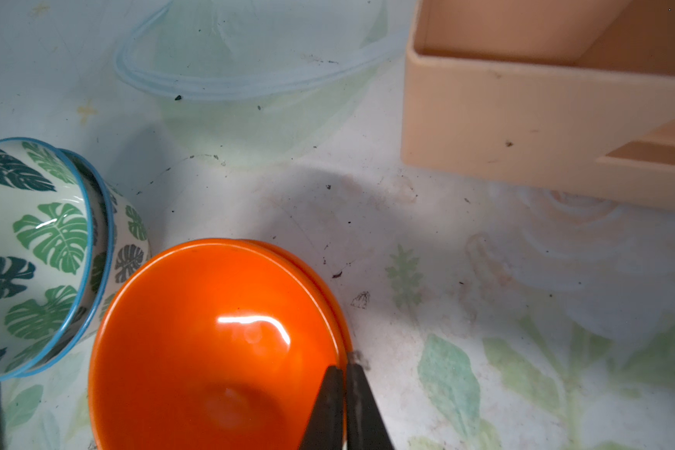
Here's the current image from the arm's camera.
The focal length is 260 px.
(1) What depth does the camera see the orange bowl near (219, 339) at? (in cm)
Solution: roughly 13 centimetres
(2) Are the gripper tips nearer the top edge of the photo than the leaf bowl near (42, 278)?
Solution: no
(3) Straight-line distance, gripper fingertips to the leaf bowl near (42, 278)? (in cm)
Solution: roughly 22 centimetres
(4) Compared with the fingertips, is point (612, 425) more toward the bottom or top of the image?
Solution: bottom
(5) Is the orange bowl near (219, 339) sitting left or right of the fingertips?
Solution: left
